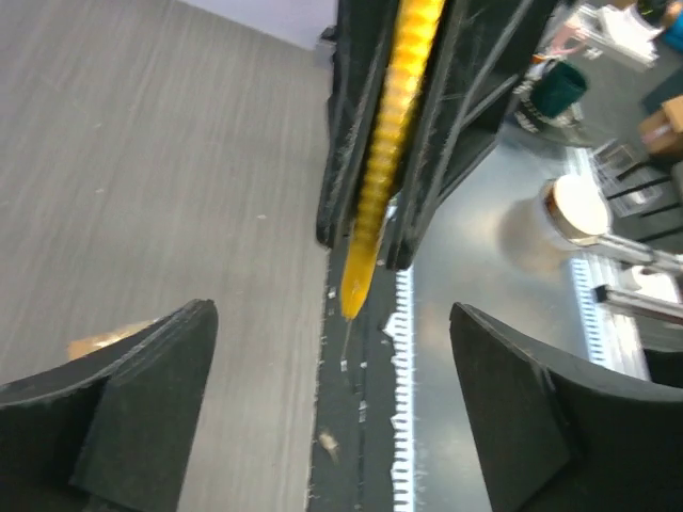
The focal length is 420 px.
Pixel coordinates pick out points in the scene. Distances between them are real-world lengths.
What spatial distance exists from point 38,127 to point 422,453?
0.607 metres

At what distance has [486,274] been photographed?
26.24 inches

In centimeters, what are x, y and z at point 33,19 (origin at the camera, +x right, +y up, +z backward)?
(-41.0, 31.7, -55.1)

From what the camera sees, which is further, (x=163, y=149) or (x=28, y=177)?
(x=163, y=149)

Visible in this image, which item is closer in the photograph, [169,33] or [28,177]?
[28,177]

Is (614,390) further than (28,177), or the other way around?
(28,177)

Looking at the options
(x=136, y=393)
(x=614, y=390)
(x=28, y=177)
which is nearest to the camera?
(x=614, y=390)

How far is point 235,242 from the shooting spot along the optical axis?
53.2cm

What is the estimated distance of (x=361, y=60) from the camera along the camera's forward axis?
10.5 cm

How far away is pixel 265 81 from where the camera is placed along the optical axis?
661mm

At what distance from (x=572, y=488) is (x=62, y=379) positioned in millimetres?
97

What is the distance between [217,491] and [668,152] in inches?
129.38

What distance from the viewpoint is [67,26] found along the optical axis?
22.33 inches

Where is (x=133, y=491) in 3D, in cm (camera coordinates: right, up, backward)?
(-4.7, -5.2, -9.3)

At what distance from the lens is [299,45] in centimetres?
72.8

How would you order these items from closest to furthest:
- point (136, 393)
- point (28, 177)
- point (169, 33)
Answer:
point (136, 393), point (28, 177), point (169, 33)

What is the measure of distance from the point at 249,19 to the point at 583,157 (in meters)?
0.741

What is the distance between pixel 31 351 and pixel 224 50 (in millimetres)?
502

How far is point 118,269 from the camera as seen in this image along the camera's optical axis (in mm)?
466

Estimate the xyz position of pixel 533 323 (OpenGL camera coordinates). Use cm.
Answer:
(30.2, -10.4, -66.1)

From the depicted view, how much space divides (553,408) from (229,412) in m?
0.426

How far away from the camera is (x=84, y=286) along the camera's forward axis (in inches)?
17.57

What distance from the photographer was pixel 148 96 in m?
0.570
